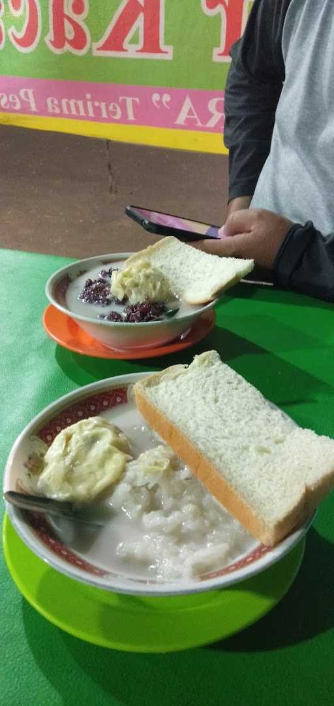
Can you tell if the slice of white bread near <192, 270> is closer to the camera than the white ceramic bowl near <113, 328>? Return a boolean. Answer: false
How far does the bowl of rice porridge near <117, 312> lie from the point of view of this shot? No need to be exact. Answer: 33 inches
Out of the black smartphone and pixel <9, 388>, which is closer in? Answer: pixel <9, 388>
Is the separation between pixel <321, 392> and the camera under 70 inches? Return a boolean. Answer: true
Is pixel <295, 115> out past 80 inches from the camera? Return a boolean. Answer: false
